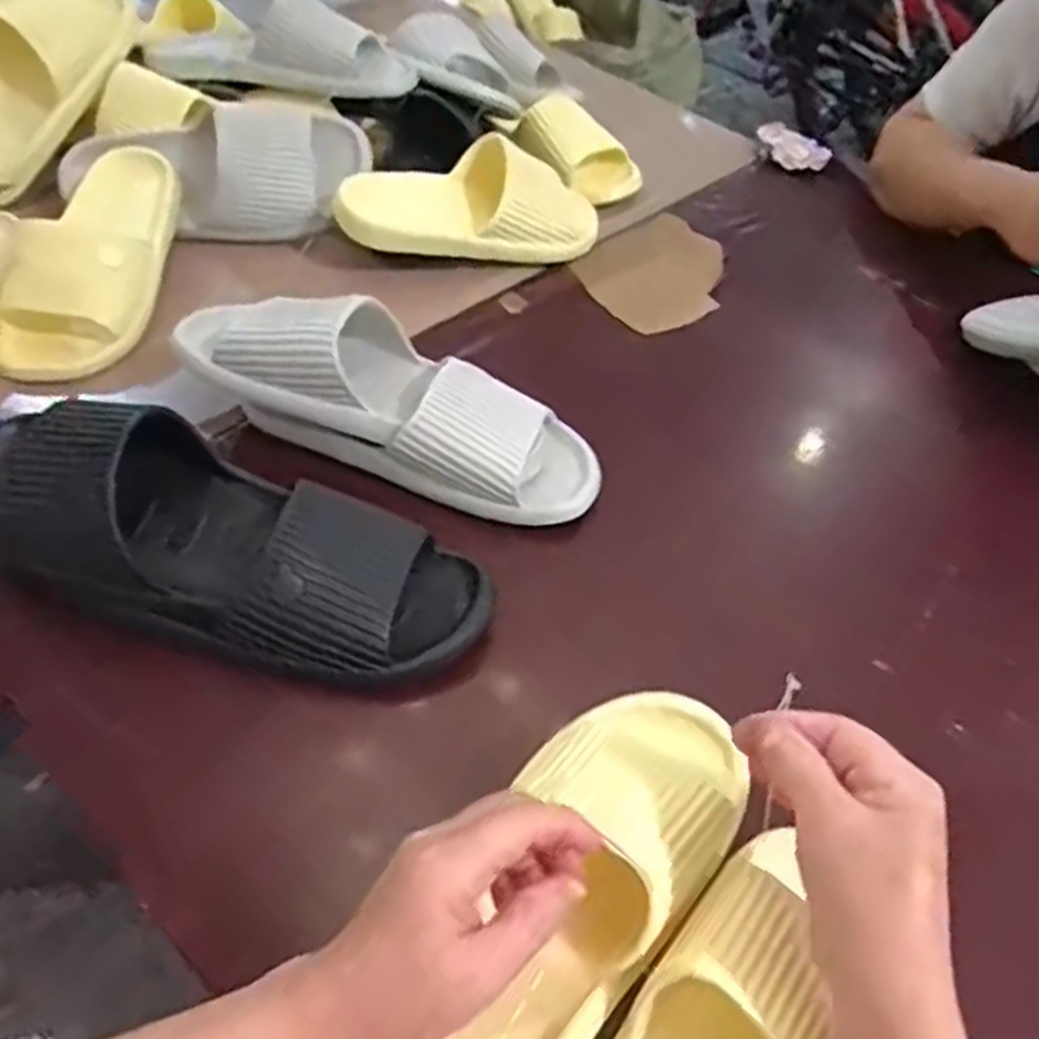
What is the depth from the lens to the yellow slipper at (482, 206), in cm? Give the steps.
Edge pixels: (337, 189), (597, 213)
Physical size parallel to the image plane ≈ 24.8 cm
Apparent size = √((597 − 337)² + (213 − 189)²) = 261 px
Focal length ≈ 860 px
Depth = focal length × physical size / apparent size = 860 × 24.8 / 261 = 81.7 cm
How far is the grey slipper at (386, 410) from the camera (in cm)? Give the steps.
Edge pixels: (184, 319), (601, 489)
Physical size parallel to the image plane ≈ 32.9 cm
Apparent size = √((601 − 184)² + (489 − 319)²) = 450 px
Depth = focal length × physical size / apparent size = 860 × 32.9 / 450 = 62.9 cm
